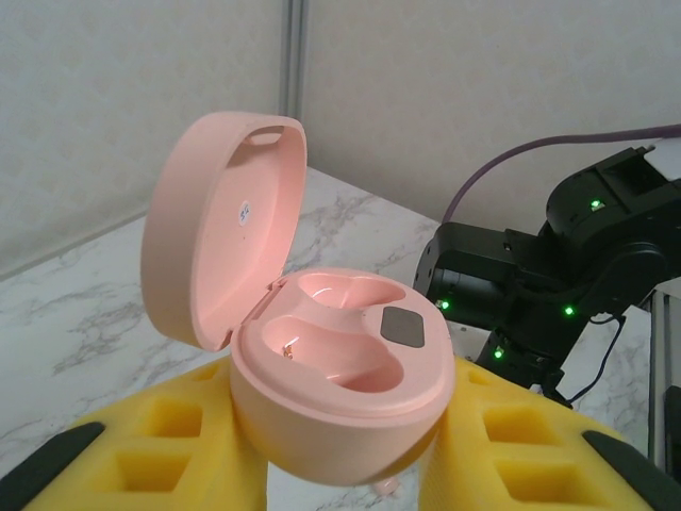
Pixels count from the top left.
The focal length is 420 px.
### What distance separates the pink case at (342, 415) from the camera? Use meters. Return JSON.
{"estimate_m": 0.06}

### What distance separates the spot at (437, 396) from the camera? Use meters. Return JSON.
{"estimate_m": 0.06}

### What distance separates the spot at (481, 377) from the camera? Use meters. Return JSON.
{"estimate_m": 0.08}

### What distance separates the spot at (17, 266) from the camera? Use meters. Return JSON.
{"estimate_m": 0.53}

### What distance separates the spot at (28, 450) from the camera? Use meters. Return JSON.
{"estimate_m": 0.35}

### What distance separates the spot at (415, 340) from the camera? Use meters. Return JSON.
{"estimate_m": 0.08}

